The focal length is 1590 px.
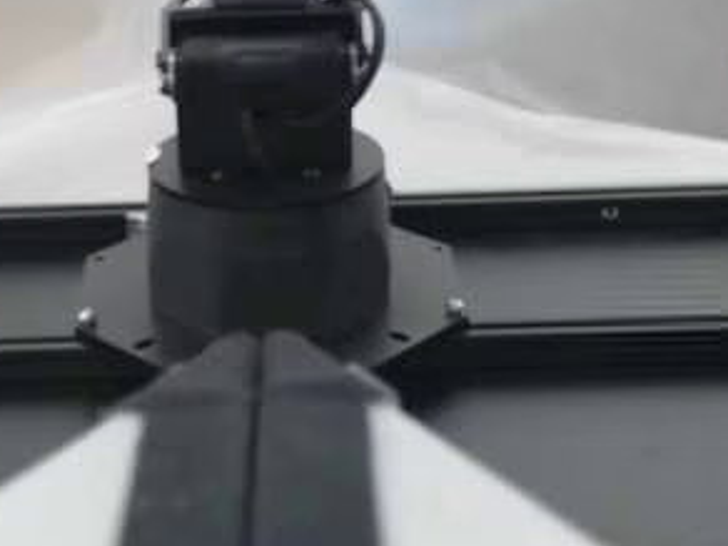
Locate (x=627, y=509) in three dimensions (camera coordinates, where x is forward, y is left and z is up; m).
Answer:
(0.692, -0.113, -0.102)

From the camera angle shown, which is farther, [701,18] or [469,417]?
[701,18]

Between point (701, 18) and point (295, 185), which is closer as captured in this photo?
point (295, 185)

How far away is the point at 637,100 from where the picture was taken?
3.470 feet

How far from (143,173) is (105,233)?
0.230 feet

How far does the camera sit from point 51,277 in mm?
906

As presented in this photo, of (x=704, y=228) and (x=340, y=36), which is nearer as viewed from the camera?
(x=340, y=36)

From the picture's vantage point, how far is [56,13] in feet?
3.38

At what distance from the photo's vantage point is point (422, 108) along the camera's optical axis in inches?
42.74

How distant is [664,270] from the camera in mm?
907

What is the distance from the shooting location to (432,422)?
0.76 metres

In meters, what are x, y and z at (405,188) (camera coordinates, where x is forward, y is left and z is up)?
(1.004, -0.025, 0.053)

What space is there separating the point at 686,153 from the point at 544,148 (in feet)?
0.30

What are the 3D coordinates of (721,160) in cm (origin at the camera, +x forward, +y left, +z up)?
(104.0, -22.7, 7.1)

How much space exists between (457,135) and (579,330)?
11.41 inches

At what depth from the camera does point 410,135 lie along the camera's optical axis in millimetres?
1077

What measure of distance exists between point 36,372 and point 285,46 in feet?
0.71

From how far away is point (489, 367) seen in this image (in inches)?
31.95

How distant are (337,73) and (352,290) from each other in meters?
0.11

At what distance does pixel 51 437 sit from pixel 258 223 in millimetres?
142

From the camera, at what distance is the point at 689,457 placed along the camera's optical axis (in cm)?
73.4
